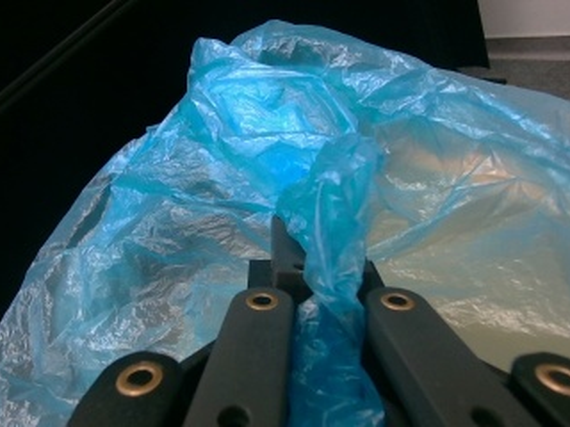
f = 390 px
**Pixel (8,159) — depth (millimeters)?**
Estimated at 965 millimeters.

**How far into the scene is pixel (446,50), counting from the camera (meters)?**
Approximately 1.492 meters.

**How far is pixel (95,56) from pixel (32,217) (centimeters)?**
They're about 48.0 centimeters apart.

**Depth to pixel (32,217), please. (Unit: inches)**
Somewhere near 41.7 inches.

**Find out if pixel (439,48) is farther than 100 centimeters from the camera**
yep

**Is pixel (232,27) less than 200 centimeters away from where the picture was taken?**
yep

